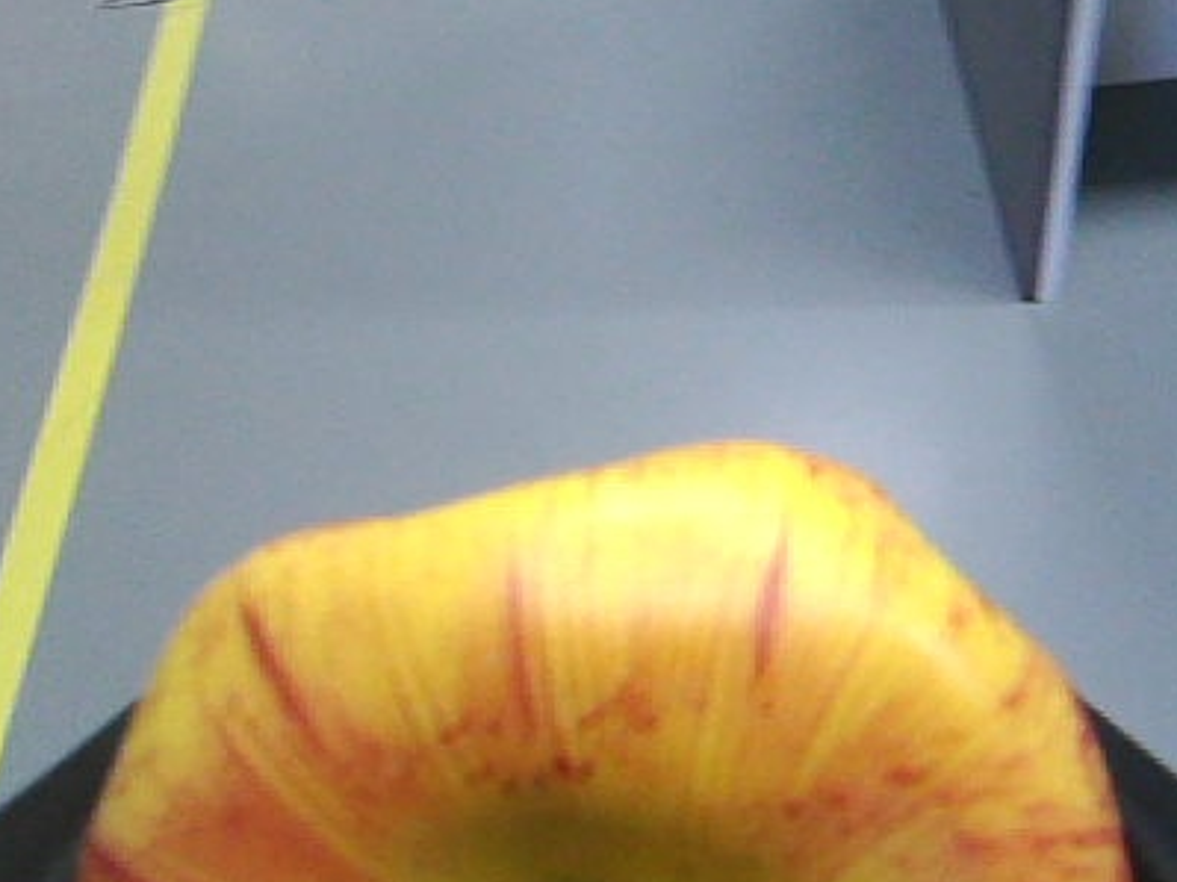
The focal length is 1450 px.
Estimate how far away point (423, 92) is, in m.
1.807
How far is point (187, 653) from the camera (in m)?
0.094
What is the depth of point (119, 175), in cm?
178.4
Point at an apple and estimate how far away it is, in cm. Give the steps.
Pixel: (617, 818)
Opposite edges: (98, 808), (1113, 808)
Size in the image = 1113 - 98 = 1015 px
Actual size ≈ 6.4 cm
Depth = focal length · actual size / size in the image = 1450 · 6.4 / 1015 = 9.1 cm
